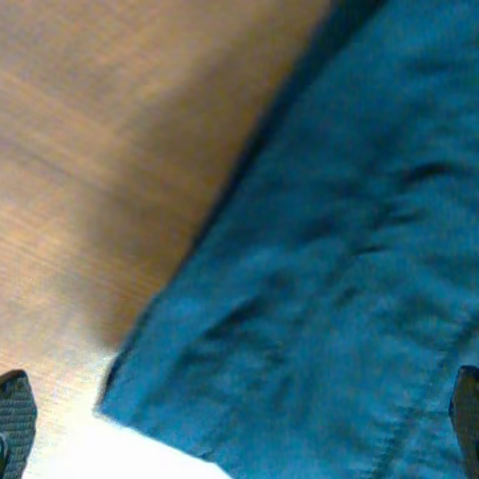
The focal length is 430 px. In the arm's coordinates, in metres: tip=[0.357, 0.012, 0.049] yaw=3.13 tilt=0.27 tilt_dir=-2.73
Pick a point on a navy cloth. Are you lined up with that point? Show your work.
Navy cloth: at (435, 238)
Spot straight below the gripper: (202, 281)
Offset right in the picture ≈ 0.092 m
Offset up in the picture ≈ 0.009 m
Picture right, in the arm's axes = (cos(yaw), sin(yaw)) = (cos(3.13), sin(3.13)) = (-1.000, 0.012)
Picture up, in the arm's axes = (-sin(yaw), cos(yaw)) = (-0.012, -1.000)
Move = offset right · picture right + offset up · picture up = 0.092 · (-1.000, 0.012) + 0.009 · (-0.012, -1.000) = (-0.092, -0.008) m
New position = tip + move = (0.357, 0.012) + (-0.092, -0.008) = (0.265, 0.004) m
Length of the move = √((-0.092)² + (-0.008)²) = 0.092 m
Lined up (within 0.02 m)? 0.092 ≥ 0.02, so no
